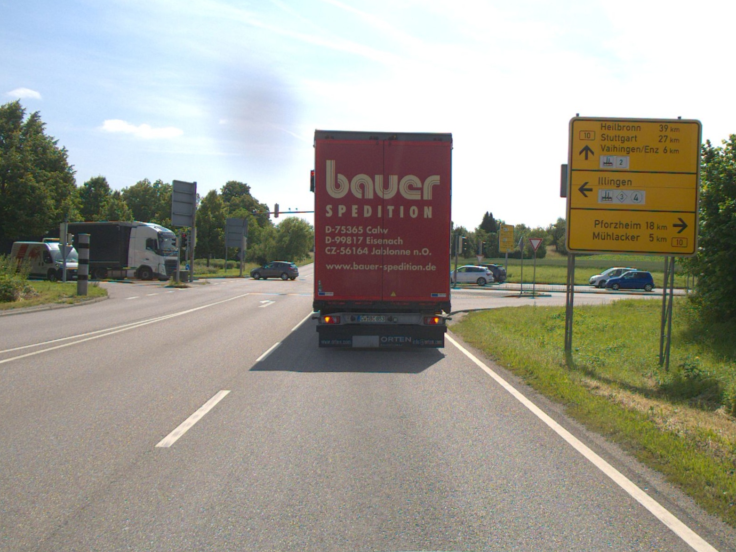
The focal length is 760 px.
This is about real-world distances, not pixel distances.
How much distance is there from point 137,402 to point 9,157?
38184mm

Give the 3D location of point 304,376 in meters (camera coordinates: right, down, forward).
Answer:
(-0.91, 1.37, 10.91)

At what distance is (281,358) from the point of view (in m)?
12.9

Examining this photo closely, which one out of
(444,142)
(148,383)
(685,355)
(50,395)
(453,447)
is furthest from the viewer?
(685,355)

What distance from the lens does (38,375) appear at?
34.7 feet

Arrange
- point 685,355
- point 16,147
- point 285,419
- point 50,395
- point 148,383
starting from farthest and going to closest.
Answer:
point 16,147, point 685,355, point 148,383, point 50,395, point 285,419

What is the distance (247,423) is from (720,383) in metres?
8.31

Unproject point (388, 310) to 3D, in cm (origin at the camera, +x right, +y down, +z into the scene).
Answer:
(44, 70, 1614)

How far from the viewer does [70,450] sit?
644 centimetres

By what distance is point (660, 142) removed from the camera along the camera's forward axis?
14.5 meters

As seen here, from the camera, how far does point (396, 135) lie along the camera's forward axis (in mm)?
14458

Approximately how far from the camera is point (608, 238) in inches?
575

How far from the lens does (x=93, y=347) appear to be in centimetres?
1428

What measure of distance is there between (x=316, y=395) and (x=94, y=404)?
2497mm

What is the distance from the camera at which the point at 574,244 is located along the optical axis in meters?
14.6

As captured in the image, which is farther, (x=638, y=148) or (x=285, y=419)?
(x=638, y=148)

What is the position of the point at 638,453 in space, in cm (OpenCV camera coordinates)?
(233, 145, 647)

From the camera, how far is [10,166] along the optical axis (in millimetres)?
41974

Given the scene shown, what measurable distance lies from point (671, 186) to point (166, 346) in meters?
10.1

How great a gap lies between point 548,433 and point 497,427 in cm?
53

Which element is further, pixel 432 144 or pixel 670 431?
pixel 432 144

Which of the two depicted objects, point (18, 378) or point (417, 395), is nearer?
point (417, 395)

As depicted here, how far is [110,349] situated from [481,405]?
796cm
